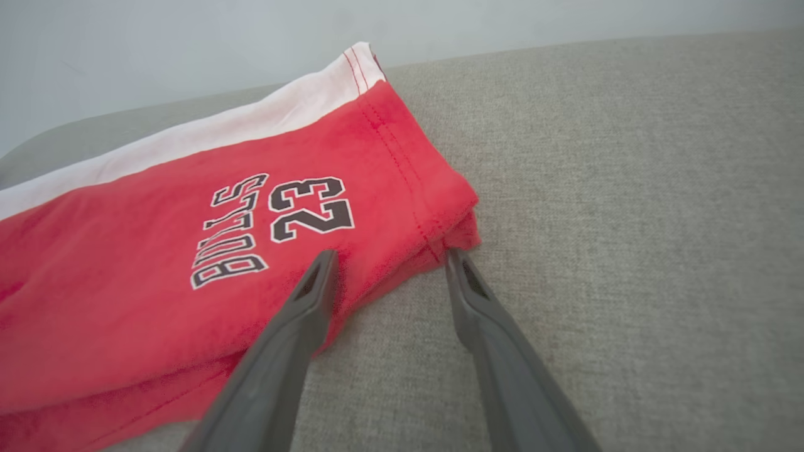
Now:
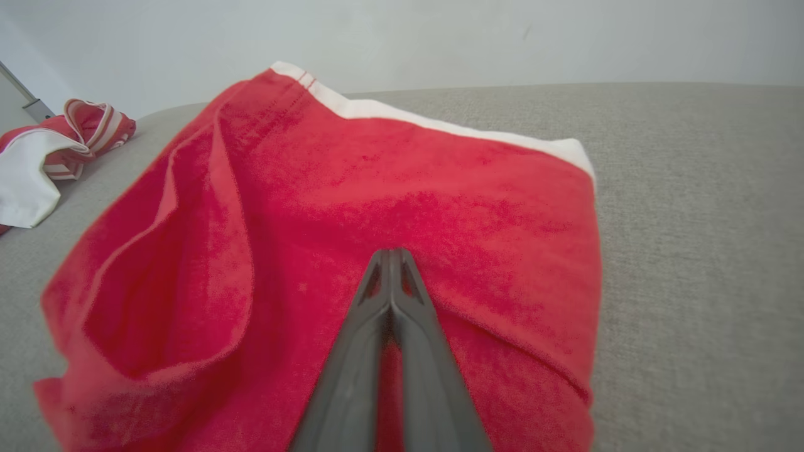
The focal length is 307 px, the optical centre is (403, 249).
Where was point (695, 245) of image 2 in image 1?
[566, 355]
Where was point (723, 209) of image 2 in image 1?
[608, 287]
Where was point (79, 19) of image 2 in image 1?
out of view
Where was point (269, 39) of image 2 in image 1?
[140, 41]
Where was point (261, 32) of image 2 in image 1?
[128, 34]
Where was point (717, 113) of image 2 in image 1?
[620, 114]
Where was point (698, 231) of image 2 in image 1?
[573, 329]
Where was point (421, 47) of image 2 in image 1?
[311, 30]
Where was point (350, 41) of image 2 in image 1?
[230, 31]
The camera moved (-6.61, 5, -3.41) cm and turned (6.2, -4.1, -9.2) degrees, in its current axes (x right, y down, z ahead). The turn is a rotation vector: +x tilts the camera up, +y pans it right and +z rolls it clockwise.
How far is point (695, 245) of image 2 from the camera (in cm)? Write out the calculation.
In image 1: (566, 355)
Lens distortion: too large to triangulate
Estimated depth ~ 11.6 cm
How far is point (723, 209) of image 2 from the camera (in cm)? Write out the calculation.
In image 1: (608, 287)
Lens distortion: too large to triangulate
Estimated depth ~ 12.3 cm
